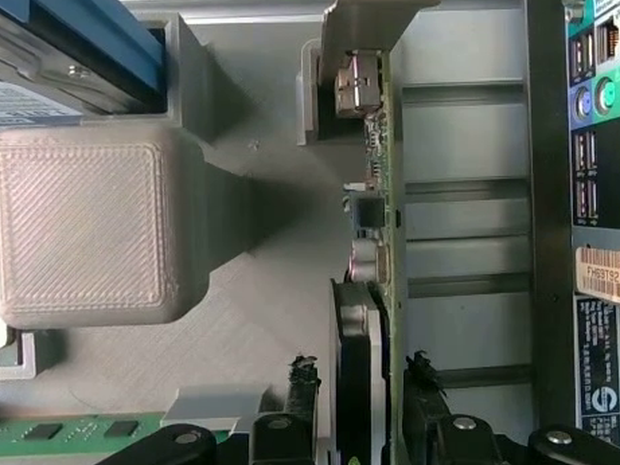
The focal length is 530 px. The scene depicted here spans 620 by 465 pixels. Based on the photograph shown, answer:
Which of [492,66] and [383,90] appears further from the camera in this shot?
[492,66]

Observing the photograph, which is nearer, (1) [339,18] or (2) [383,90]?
(1) [339,18]

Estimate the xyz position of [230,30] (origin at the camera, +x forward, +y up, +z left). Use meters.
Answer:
(0.213, 0.082, 0.032)

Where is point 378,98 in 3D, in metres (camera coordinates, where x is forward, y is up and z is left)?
(0.134, 0.034, -0.018)

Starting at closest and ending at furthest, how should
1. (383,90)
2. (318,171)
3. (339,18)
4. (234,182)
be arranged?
(339,18) < (383,90) < (234,182) < (318,171)

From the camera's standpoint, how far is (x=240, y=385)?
21.8 cm

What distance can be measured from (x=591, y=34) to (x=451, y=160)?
6.8cm

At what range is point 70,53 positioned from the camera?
0.392ft

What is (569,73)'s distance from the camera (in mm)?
196

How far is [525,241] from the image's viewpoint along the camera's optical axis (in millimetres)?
217

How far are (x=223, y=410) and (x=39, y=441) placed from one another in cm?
6.8

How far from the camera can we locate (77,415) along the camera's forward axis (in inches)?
8.60

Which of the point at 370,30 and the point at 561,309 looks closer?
the point at 370,30

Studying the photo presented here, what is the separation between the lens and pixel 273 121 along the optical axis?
21.4 cm

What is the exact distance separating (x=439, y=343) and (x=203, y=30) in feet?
0.528

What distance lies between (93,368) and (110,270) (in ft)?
0.536

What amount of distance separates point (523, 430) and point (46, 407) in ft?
0.646

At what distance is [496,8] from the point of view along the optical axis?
8.41 inches

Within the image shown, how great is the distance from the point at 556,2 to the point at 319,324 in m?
0.157

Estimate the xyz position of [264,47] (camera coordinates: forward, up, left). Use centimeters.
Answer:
(21.3, 7.5, 1.8)

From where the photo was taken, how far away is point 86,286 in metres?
0.075

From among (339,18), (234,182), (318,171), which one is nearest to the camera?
(339,18)

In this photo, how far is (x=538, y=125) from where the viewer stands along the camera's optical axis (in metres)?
0.200
